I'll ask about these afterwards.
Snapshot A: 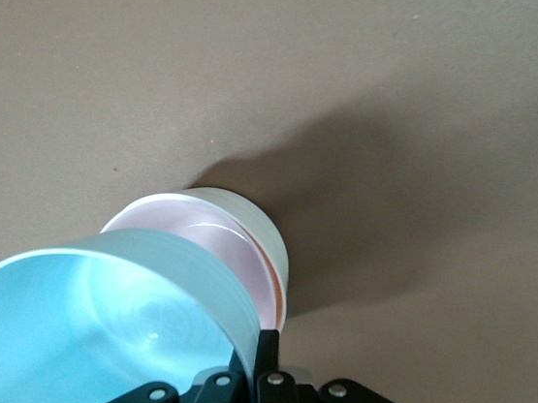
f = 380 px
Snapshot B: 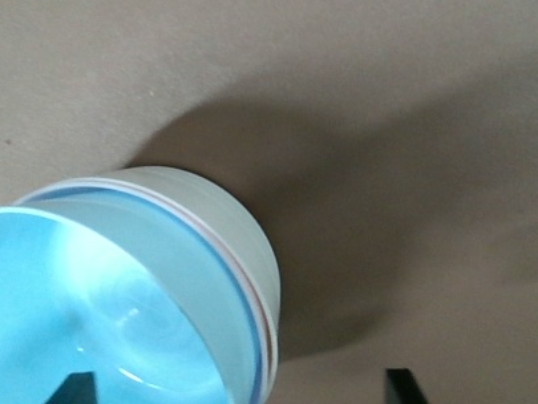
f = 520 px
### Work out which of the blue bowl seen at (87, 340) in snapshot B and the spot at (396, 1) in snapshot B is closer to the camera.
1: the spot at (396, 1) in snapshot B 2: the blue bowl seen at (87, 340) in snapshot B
1

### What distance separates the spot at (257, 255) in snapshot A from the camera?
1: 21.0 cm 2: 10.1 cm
1

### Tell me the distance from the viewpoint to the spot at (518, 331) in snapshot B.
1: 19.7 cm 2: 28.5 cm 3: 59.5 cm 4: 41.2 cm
1

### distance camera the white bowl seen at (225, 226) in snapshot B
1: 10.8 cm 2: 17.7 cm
2

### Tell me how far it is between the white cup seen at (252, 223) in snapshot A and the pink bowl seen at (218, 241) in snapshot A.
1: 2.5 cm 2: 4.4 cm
1

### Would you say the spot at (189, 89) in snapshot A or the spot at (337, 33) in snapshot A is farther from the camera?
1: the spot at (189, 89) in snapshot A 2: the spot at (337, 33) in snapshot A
1

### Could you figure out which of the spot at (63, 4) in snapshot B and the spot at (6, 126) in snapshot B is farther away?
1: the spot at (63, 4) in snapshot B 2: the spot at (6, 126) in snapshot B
2

